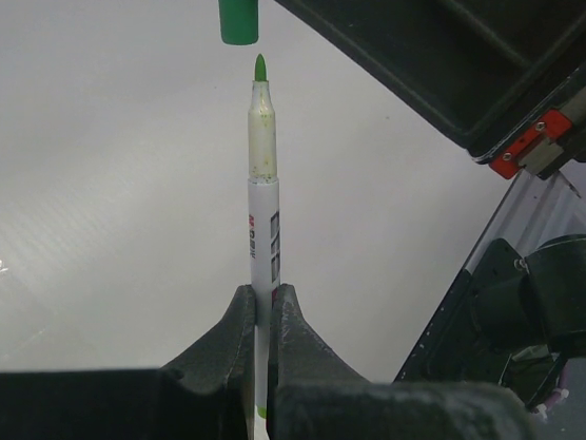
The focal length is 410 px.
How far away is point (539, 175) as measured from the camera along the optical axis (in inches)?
4.09

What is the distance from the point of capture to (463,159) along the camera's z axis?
503 millimetres

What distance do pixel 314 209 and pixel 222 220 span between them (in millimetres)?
89

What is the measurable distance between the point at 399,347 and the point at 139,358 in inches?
8.51

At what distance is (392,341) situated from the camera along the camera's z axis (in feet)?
1.176

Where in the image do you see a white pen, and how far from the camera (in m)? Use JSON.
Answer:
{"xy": [262, 190], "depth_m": 0.125}

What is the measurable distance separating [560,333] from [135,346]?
30.2 cm

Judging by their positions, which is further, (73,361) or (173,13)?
(173,13)

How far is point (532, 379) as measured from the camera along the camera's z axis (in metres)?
0.384

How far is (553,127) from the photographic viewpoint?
98 millimetres

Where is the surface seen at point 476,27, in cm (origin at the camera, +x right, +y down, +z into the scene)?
(4.5, -4.7, 10.0)

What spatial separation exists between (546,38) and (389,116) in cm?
38.9

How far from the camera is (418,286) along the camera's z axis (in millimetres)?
395

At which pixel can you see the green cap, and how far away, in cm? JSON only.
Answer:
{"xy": [238, 4], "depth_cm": 11.0}

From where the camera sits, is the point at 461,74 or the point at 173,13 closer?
the point at 461,74

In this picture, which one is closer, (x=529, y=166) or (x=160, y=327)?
(x=529, y=166)

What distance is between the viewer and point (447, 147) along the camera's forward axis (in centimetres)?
49.9

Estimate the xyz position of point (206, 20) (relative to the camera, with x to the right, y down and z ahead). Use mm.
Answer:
(-88, -202, 414)

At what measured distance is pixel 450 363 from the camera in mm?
363
